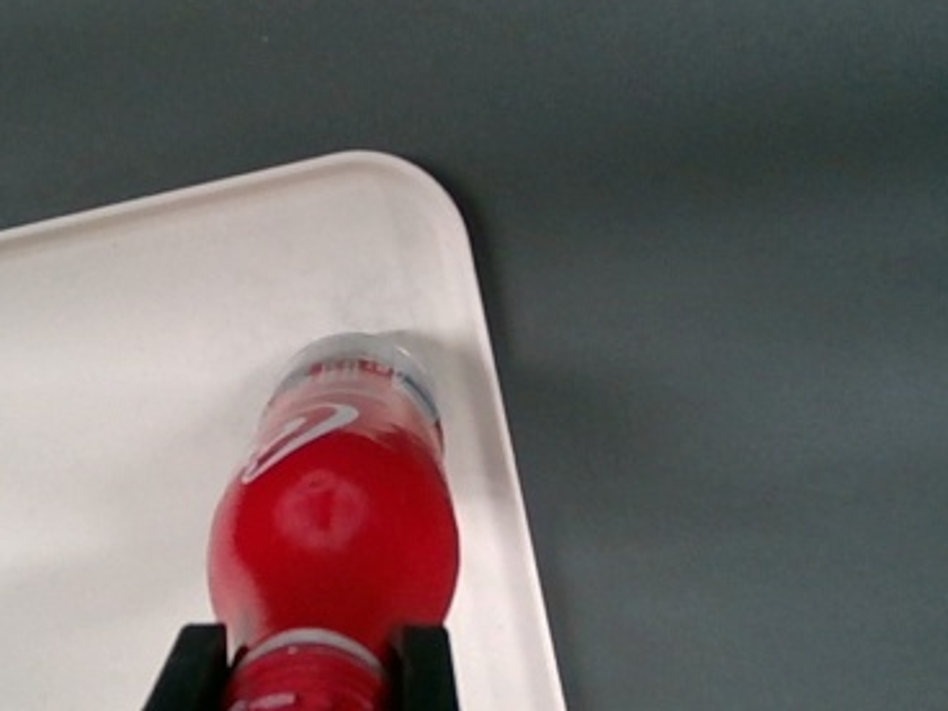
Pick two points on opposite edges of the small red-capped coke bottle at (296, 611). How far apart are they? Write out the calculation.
Actual size: about 4.2 cm
Edges: (216, 610), (445, 615)
Size in the image = sqrt((445 - 216)^2 + (615 - 610)^2) = 229 px
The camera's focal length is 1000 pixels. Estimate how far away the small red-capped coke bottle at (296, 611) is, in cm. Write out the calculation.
Distance = focal length * actual size / size in the image = 1000 * 4.2 / 229 = 18.3 cm
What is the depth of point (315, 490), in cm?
18.0
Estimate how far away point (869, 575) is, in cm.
32.1
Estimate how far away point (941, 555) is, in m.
0.319
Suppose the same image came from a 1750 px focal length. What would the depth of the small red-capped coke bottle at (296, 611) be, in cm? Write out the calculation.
Distance = focal length * actual size / size in the image = 1750 * 4.2 / 229 = 32.1 cm
